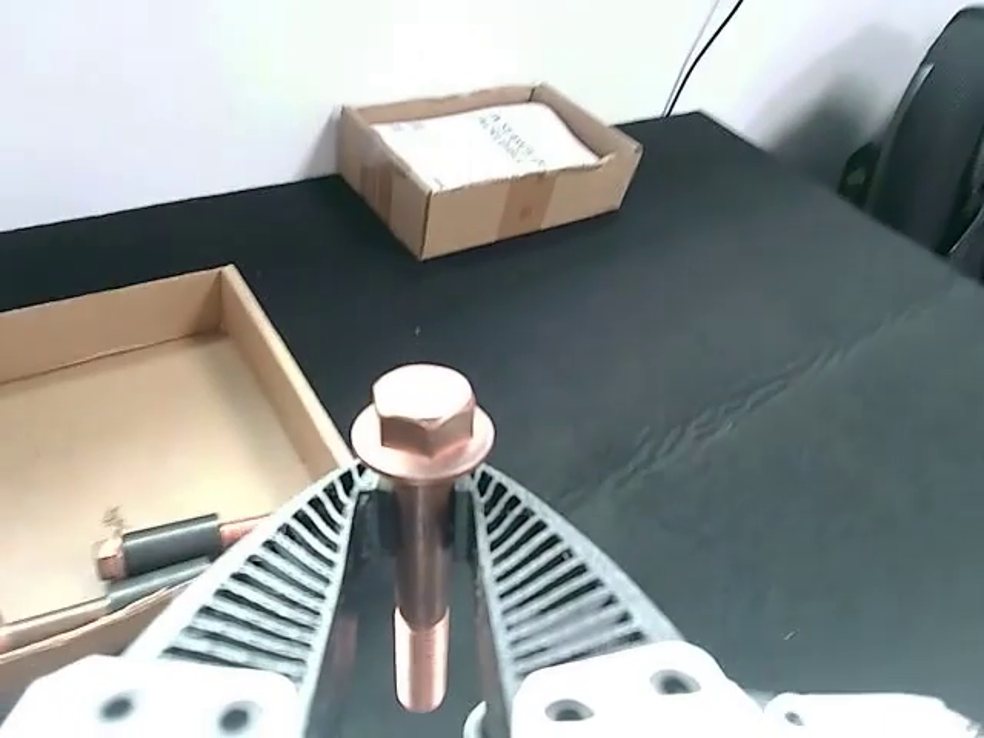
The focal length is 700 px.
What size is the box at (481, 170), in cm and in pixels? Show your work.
True size: about 23.9 cm
Endpoints: (352, 187), (642, 150)
Size in the image = sqrt((642 - 352)^2 + (187 - 150)^2) = 292 px
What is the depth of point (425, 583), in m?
0.130
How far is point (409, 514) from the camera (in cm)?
11.6
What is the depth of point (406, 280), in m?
0.471
